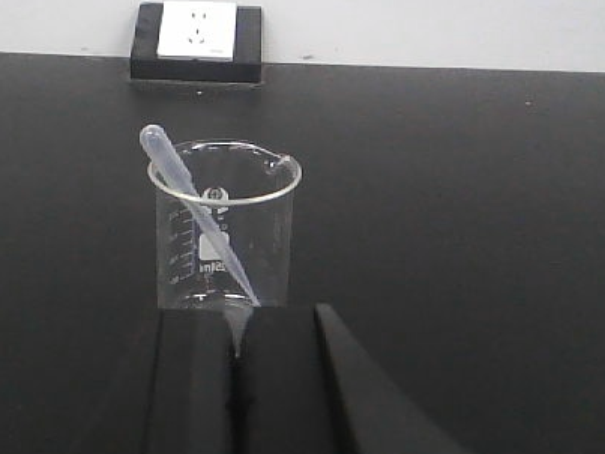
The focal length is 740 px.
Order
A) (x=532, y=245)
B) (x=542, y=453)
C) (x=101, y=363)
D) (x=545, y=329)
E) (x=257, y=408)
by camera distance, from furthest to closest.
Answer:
1. (x=532, y=245)
2. (x=545, y=329)
3. (x=101, y=363)
4. (x=542, y=453)
5. (x=257, y=408)

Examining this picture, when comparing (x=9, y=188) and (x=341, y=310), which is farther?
(x=9, y=188)

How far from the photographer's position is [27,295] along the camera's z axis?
0.421m

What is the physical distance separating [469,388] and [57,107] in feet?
1.683

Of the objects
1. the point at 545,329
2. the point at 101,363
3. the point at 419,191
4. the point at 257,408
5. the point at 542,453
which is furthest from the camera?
the point at 419,191

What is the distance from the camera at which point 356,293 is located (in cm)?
43.7

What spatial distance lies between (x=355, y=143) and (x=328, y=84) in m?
0.169

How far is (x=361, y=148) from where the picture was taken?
644 mm

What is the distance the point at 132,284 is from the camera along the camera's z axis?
0.440m

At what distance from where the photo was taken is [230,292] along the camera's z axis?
1.174 ft

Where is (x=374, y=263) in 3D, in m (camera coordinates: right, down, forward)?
(0.044, 0.023, 0.470)

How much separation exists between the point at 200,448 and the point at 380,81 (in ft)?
2.512

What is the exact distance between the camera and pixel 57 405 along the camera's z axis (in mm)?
345

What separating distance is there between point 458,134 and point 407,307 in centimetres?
30.1

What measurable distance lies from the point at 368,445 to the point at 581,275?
421 mm

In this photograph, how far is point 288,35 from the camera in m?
0.856

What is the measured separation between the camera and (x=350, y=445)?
8.7cm

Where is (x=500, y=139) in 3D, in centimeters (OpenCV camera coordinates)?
(17.7, -8.0, 68.1)

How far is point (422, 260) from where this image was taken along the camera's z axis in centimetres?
47.8

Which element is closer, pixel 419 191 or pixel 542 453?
pixel 542 453

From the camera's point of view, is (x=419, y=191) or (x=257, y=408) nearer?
(x=257, y=408)

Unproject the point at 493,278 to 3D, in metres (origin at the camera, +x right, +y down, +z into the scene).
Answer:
(0.114, 0.030, 0.463)

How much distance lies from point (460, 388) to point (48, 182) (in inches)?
13.67
